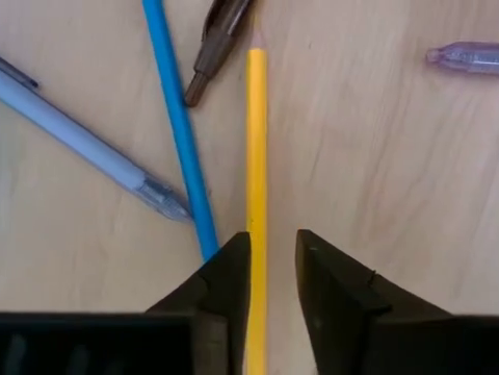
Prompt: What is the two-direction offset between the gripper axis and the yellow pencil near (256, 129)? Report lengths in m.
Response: 0.002 m to the left; 0.034 m up.

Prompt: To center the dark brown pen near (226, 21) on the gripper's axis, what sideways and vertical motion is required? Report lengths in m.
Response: 0.014 m to the left; 0.072 m up.

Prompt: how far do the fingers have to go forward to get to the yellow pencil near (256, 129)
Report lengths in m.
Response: Around 0.029 m.

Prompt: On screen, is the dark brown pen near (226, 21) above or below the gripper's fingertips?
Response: Above.

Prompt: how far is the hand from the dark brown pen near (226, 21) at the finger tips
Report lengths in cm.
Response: Around 8.5 cm.

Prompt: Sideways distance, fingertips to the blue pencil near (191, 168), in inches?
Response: 1.0 in to the left.

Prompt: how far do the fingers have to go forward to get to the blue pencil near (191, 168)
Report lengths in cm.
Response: Around 2.6 cm.

